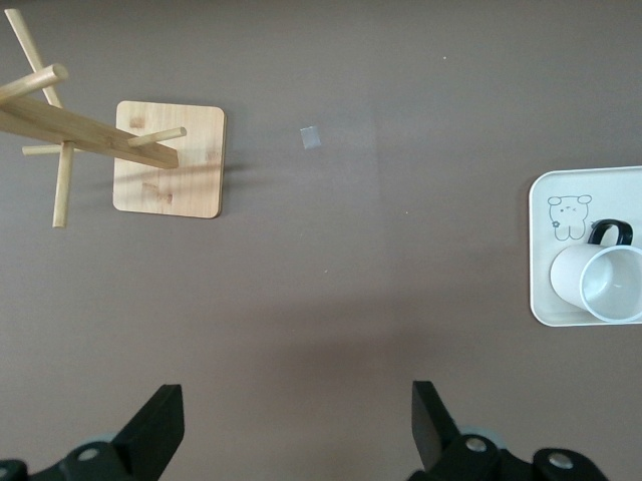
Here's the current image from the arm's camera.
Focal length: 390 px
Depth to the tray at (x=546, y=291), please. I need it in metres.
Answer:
approximately 0.552 metres
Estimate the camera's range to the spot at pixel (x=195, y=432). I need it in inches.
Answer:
approximately 23.8 inches
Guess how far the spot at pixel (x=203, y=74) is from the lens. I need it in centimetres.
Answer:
approximately 56.0 centimetres
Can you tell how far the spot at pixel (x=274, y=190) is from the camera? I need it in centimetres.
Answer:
approximately 56.7 centimetres
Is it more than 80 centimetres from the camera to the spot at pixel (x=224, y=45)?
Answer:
no
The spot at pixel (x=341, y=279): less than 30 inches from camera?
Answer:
yes
